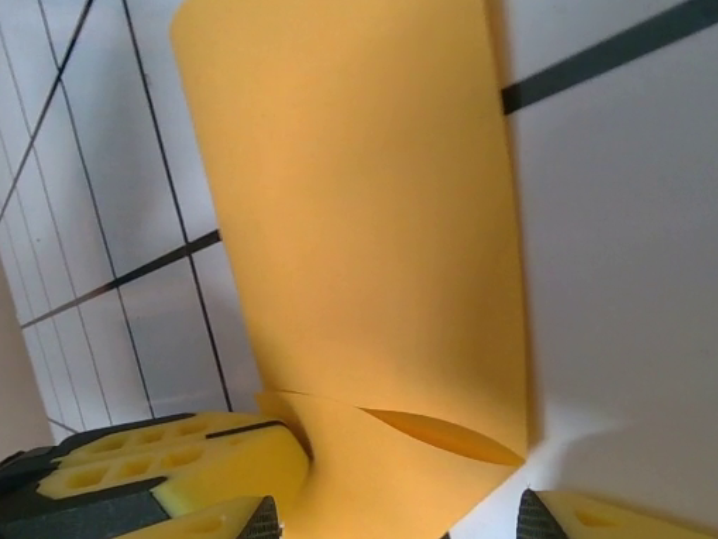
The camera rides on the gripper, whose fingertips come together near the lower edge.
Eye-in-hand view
**Question:** Say how far the tool tip is from the thin orange-yellow paper sheet at x=344, y=88.
**Answer:** approx 8.1 cm

**Question:** What move do the gripper fingers need, in their own frame, to reach the black grid at x=648, y=38?
**Answer:** Approximately 3.0 cm right, 7.3 cm up and 0.8 cm forward.

